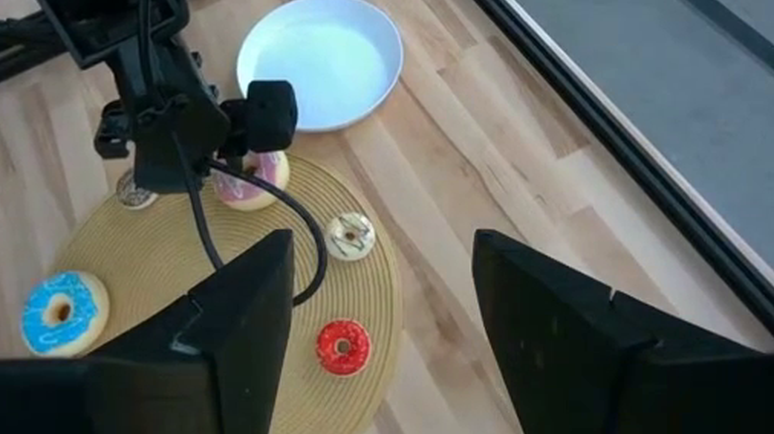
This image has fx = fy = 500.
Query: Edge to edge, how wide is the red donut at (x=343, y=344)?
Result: 4.6 centimetres
